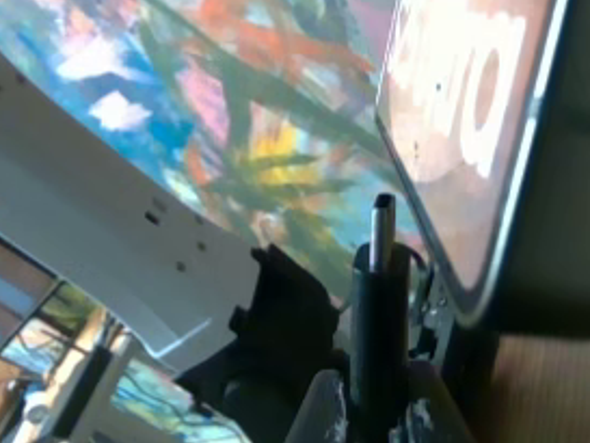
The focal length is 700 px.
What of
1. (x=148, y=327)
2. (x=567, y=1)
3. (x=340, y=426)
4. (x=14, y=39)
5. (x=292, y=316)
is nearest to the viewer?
(x=567, y=1)

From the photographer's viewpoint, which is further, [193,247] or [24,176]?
[193,247]

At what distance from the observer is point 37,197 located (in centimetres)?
30.9

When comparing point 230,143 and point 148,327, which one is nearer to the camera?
point 148,327

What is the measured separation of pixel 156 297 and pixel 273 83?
772 millimetres

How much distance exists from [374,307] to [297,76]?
3.177 ft

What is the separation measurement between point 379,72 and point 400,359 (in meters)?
0.905

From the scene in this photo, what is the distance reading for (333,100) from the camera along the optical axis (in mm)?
1048

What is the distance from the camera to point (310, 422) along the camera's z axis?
0.261 feet

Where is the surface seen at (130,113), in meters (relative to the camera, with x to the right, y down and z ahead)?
(-0.288, -0.194, 1.265)

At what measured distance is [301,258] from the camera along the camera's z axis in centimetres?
145.7

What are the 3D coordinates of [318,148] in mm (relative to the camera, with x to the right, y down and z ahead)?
(42, -123, 1156)

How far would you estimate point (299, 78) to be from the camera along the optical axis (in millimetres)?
1035

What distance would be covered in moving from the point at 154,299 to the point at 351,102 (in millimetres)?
746

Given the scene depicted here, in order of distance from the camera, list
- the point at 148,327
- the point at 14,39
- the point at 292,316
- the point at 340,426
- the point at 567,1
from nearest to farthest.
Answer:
the point at 567,1, the point at 340,426, the point at 148,327, the point at 292,316, the point at 14,39

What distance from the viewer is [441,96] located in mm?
58

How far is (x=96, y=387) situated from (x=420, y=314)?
41.49 inches

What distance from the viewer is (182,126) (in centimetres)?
124.1

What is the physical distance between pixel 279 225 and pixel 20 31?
574 millimetres

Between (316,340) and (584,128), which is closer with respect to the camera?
(584,128)

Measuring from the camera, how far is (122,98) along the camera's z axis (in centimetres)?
123.6

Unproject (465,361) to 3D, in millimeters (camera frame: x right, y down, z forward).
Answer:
(105, 85, 427)

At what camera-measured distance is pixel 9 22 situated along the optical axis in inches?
46.11
